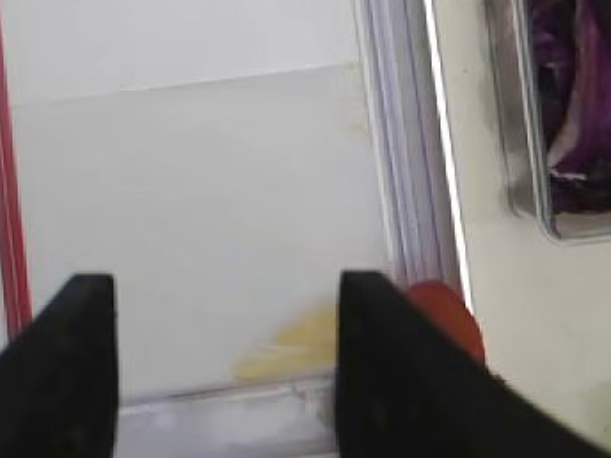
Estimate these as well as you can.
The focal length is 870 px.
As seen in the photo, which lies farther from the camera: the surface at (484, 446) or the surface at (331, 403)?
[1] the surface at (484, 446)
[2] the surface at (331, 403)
2
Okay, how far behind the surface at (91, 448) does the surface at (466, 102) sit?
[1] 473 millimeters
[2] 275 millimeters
2
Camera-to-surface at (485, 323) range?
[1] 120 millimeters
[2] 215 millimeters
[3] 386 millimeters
3
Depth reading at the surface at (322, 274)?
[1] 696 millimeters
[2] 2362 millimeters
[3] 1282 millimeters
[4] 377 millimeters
4
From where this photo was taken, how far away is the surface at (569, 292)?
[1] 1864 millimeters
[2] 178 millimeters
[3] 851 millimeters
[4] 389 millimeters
4
